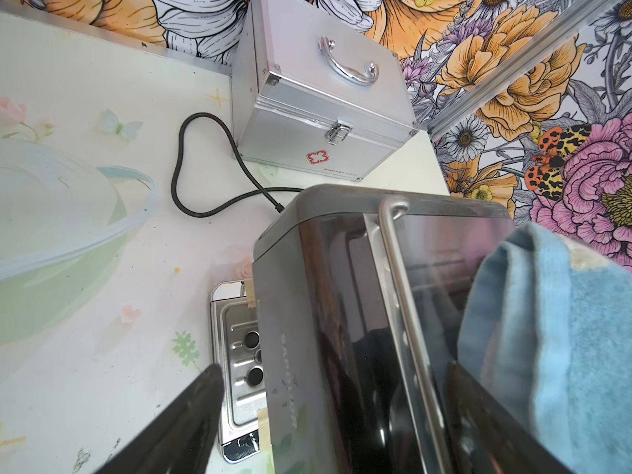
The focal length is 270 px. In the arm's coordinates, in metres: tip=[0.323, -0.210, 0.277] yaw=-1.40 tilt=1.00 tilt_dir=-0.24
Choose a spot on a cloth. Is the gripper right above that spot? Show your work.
Cloth: at (601, 364)
Spot straight below the gripper: (303, 375)
Gap right in the picture: about 0.089 m
Gap up in the picture: about 0.004 m
Picture right, in the arm's axes = (cos(yaw), sin(yaw)) = (cos(-1.40), sin(-1.40)) = (0.170, -0.985)
Picture up, in the arm's axes = (-sin(yaw), cos(yaw)) = (0.985, 0.170)
Move = gap right * picture right + gap up * picture up = 0.089 * (0.170, -0.985) + 0.004 * (0.985, 0.170) = (0.019, -0.087) m
Target = tip + move = (0.323, -0.210) + (0.019, -0.087) = (0.342, -0.297) m
Length of the move = sqrt(0.019^2 + (-0.087)^2) = 0.089 m
Lined up (within 0.02 m)? 0.089 >= 0.02, so no
